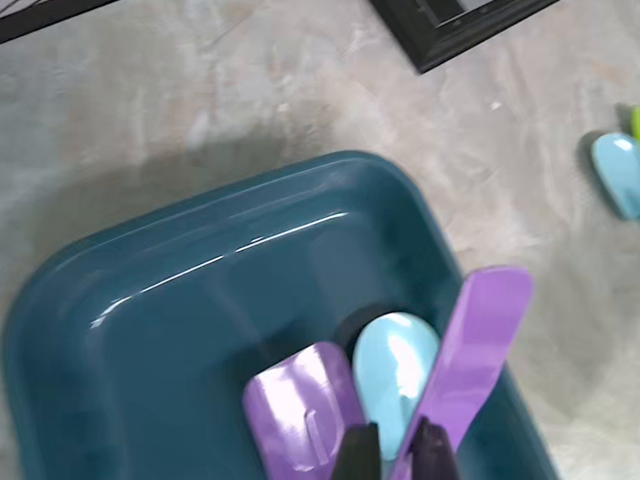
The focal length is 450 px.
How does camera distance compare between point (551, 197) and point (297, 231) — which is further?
point (551, 197)

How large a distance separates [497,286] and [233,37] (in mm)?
347

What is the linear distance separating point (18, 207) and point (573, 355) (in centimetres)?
42.8

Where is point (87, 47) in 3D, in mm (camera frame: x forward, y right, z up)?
(366, -176, 141)

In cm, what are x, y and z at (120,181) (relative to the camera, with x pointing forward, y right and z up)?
(34.4, -13.8, 4.1)

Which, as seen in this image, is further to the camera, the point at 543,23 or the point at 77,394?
the point at 543,23

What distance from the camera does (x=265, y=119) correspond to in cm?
37.0

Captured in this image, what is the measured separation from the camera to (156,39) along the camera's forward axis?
0.375 metres

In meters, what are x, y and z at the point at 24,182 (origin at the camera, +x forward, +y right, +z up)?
(0.336, -0.194, 0.039)

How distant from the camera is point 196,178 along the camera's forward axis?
0.351 meters

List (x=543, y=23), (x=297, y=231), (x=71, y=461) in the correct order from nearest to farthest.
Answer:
(x=71, y=461) → (x=297, y=231) → (x=543, y=23)

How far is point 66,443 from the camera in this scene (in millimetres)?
273

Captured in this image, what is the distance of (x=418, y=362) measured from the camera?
1.073ft

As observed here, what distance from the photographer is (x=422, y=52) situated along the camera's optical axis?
39.5 centimetres

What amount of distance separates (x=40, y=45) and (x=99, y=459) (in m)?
0.275

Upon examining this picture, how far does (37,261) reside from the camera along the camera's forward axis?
0.325 metres

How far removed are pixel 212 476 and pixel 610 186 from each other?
0.403m

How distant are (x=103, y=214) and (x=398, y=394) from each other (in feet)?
0.769

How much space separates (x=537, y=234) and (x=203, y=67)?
12.50 inches

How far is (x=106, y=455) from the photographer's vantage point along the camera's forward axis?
0.299m

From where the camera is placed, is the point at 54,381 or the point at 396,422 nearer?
the point at 54,381

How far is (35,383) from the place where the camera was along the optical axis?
26.3 cm

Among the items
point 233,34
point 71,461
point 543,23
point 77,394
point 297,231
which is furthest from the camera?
point 543,23
